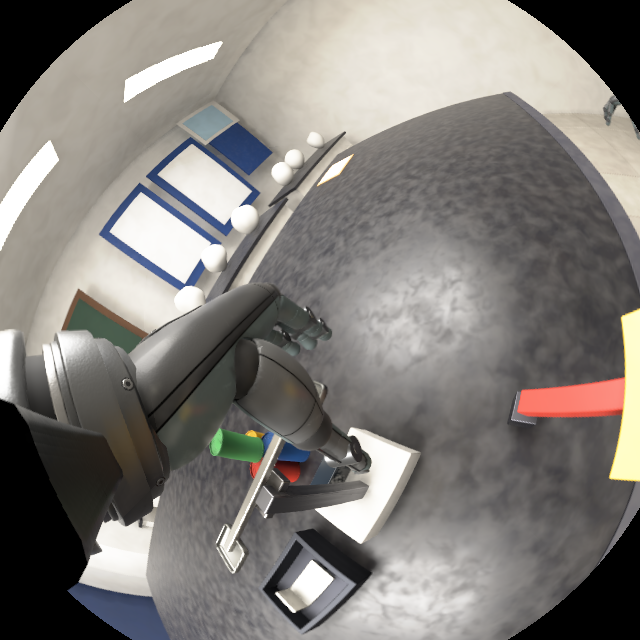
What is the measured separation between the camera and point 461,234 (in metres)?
0.40

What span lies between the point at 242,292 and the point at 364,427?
342 mm

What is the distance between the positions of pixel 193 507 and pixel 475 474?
37.07 inches

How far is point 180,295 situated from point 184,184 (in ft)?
7.36

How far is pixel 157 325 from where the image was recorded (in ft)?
9.55

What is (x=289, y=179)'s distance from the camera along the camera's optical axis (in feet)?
8.20

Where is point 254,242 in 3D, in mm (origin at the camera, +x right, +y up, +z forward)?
(-636, 752, 2019)

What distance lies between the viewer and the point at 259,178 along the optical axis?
12.620ft

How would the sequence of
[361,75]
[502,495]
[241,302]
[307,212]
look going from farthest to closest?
[361,75]
[307,212]
[502,495]
[241,302]

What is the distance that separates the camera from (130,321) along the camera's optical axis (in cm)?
259.9

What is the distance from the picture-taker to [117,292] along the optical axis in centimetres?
242.1

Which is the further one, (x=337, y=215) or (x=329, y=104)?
(x=329, y=104)

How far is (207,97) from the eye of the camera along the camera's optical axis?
2420mm

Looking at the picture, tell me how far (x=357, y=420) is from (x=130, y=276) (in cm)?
381.1

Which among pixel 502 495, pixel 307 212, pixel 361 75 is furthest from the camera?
pixel 361 75

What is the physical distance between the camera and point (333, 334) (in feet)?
1.75

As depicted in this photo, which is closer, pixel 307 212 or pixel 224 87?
pixel 307 212

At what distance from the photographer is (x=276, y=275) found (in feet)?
3.15

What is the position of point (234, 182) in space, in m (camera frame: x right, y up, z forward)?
(-1.486, 2.389, 3.181)

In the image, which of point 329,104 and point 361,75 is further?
point 329,104

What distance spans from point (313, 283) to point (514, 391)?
613mm

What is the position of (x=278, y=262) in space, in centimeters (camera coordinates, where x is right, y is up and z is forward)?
(-19.8, 27.4, 102.8)

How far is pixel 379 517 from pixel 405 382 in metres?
0.22
